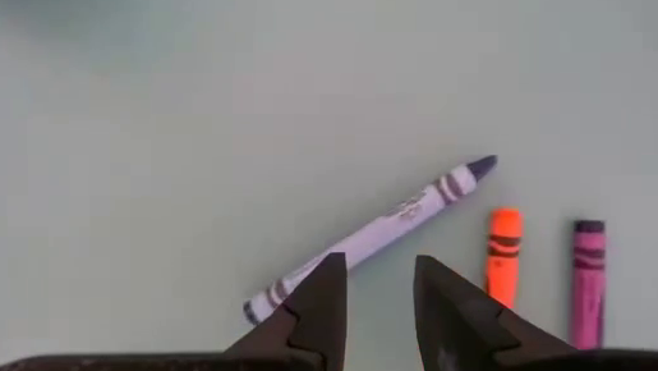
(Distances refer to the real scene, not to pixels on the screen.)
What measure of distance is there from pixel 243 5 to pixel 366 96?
1.95 inches

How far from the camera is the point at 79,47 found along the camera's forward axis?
14.0 cm

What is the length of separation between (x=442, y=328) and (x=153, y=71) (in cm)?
11.9

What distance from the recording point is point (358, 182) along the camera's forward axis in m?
0.133

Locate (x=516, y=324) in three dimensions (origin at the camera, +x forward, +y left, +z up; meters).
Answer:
(0.067, -0.031, -0.023)

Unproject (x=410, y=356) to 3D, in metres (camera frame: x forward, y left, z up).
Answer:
(0.132, -0.027, -0.055)

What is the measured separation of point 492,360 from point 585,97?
10.3 cm

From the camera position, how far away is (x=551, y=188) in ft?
0.421

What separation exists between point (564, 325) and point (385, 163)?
0.253ft

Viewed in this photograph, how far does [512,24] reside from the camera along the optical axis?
12.9 centimetres

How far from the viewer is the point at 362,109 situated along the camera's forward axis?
133 millimetres

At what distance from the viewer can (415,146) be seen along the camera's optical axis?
13.2 centimetres

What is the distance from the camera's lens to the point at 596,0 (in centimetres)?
12.7

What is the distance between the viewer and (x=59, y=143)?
5.52 inches
